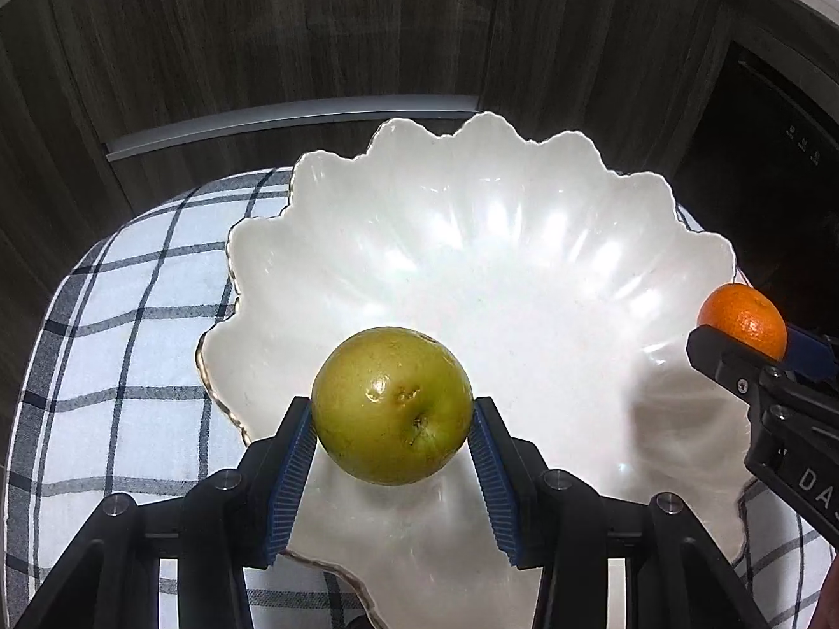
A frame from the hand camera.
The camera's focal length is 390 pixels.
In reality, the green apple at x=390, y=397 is 45mm wide.
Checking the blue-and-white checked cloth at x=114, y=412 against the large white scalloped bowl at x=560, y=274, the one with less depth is the blue-and-white checked cloth.
